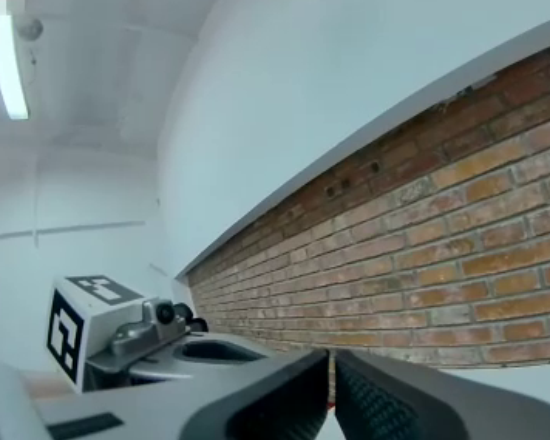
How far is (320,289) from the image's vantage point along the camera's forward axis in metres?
0.86

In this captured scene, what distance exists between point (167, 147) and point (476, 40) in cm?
258.7

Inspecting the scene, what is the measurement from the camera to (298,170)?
0.72 meters

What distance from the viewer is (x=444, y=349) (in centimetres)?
46.0

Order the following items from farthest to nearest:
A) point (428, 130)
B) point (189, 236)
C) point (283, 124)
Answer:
point (189, 236) → point (283, 124) → point (428, 130)

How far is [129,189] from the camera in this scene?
8.913 feet

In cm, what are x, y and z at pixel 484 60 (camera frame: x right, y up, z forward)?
(38.0, 33.1, 29.4)

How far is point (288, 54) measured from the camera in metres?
0.75

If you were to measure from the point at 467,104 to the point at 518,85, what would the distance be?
13.0 centimetres

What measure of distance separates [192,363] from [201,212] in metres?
1.43

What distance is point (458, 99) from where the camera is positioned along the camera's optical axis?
0.43m

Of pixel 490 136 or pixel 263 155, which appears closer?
pixel 490 136

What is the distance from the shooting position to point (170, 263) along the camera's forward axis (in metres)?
2.56

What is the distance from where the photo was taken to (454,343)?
1.432 feet

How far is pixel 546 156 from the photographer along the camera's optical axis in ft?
0.90

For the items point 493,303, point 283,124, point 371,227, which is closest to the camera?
point 493,303

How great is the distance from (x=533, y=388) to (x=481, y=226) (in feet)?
1.29

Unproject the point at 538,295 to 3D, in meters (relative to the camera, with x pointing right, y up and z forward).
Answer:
(0.549, -0.157, 0.281)

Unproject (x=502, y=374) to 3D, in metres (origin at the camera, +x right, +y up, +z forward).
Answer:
(0.510, -0.365, 0.308)

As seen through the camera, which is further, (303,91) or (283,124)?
(283,124)

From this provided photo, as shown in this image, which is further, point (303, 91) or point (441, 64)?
point (303, 91)

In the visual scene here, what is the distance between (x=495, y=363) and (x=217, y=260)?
170.2cm

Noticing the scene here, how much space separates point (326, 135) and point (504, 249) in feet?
1.76
